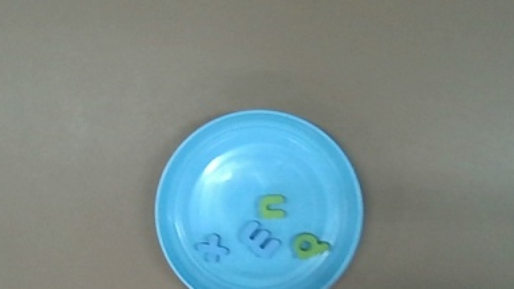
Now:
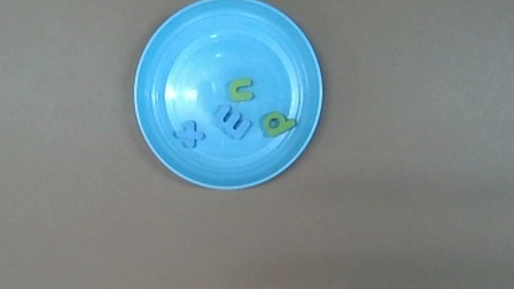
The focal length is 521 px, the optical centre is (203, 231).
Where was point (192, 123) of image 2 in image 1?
[215, 237]
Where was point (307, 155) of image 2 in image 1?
[339, 281]
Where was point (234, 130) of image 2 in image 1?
[262, 249]
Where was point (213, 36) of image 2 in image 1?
[246, 148]
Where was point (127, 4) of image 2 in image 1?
[156, 106]
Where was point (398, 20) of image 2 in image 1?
[450, 145]
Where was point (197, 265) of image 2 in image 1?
out of view
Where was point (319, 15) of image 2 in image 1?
[363, 133]
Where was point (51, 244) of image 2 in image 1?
out of view
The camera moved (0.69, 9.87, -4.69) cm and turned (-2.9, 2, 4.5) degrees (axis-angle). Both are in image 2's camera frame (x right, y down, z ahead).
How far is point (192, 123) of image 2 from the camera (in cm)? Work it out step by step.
In image 1: (215, 237)
Lens distortion: small
Corrected for the turn = (215, 237) rotated by (2.9, -2, -4.5) degrees = (196, 210)
Shift in y = 210 - 123 = 87 px
Pixels from centre = 210 - 231 = -21 px
Depth = (focal length * move down - pixels from centre * move ahead) / shift = (521 * 9.87 - (-21) * (-4.69)) / 87 = (5142.27 - 98.49) / 87 = 5043.78 / 87 = 58.0 cm
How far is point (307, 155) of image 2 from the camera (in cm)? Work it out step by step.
In image 1: (339, 281)
Lens distortion: small
Corrected for the turn = (339, 281) rotated by (2.9, -2, -4.5) degrees = (322, 244)
Shift in y = 244 - 155 = 89 px
Pixels from centre = 244 - 231 = 13 px
Depth = (focal length * move down - pixels from centre * move ahead) / shift = (521 * 9.87 - 13 * (-4.69)) / 89 = (5142.27 - (-60.97)) / 89 = 5203.24 / 89 = 58.5 cm
